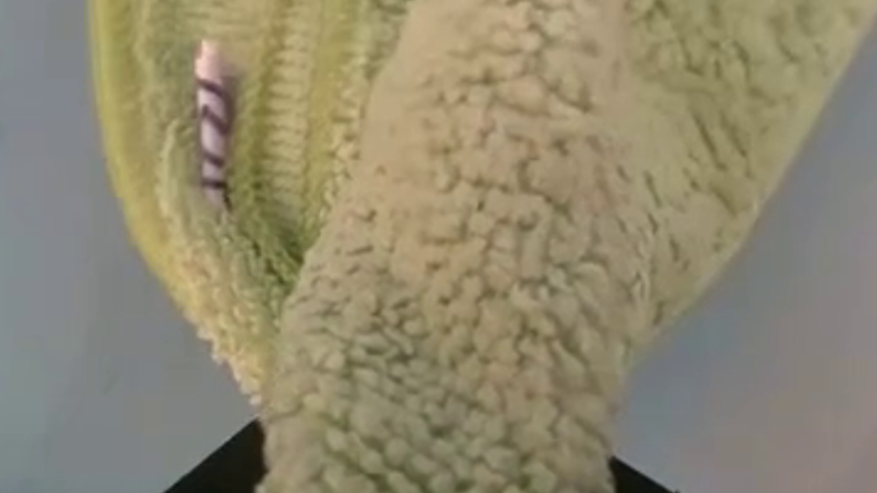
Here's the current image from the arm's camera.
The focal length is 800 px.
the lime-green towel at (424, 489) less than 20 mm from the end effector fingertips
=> no
